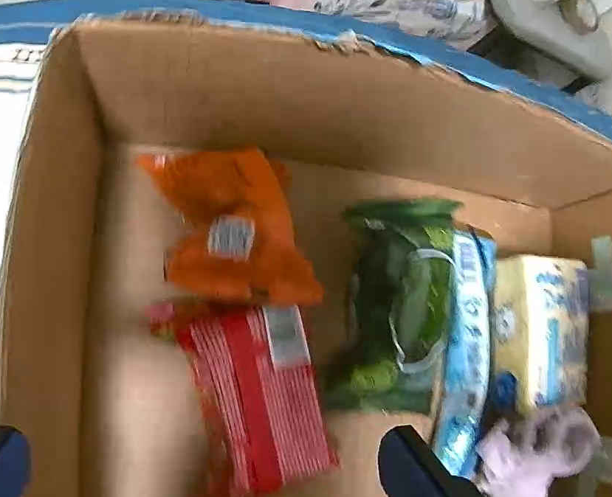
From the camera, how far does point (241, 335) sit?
200mm

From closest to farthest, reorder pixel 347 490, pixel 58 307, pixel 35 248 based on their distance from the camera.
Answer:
pixel 35 248, pixel 58 307, pixel 347 490

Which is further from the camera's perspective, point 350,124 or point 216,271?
point 350,124

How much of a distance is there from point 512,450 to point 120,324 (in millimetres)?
224

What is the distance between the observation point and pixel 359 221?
0.724 ft

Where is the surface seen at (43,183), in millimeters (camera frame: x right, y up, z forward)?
(-85, 24, 131)

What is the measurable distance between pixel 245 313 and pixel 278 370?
0.100 feet

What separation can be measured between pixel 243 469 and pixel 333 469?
0.070m

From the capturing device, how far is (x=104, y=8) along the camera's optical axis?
0.245 m

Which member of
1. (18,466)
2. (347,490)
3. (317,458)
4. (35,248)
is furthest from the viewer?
(347,490)

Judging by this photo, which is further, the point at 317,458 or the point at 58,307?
the point at 317,458

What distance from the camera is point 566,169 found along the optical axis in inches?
9.56

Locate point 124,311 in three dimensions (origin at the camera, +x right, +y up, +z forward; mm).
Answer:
(-90, -31, 211)

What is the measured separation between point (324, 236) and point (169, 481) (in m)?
0.156

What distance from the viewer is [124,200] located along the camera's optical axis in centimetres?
22.0

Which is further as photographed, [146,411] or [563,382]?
[563,382]

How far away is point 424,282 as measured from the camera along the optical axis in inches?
8.55

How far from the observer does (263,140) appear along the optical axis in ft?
0.756

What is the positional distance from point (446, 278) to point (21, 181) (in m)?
0.193

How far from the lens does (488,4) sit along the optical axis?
33.62 inches

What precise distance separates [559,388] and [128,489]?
25.3 centimetres

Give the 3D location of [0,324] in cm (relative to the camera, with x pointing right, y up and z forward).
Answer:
(-8.5, -2.0, 10.5)

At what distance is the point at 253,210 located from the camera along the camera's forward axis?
183 mm
